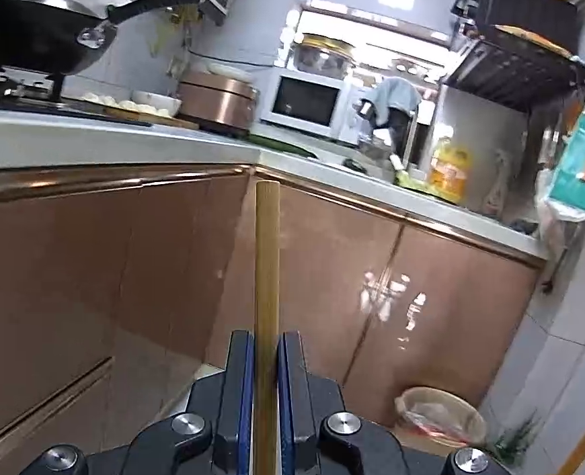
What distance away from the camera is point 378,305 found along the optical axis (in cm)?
116.9

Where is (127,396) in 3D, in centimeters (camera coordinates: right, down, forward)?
(-33.9, 33.2, 76.9)

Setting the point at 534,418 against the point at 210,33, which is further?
the point at 210,33

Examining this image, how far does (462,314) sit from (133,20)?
140.4 cm

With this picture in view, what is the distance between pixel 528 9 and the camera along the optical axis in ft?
3.258

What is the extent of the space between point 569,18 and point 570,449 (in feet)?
4.117

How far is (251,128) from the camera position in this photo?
1.676 m

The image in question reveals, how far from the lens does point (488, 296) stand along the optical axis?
3.612 ft

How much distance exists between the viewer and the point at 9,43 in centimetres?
50.4

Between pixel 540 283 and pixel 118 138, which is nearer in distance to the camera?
pixel 118 138

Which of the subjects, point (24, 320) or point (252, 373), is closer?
point (252, 373)

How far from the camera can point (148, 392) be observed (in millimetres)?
894

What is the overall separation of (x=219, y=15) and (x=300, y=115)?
0.533 metres

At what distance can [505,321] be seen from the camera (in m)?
1.100

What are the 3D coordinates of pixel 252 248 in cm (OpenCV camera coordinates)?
(-11.7, 3.4, 121.1)

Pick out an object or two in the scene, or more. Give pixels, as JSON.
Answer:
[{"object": "long chopstick", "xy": [266, 287]}]

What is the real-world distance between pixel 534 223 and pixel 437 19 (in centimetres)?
97.5

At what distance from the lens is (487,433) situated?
1031mm
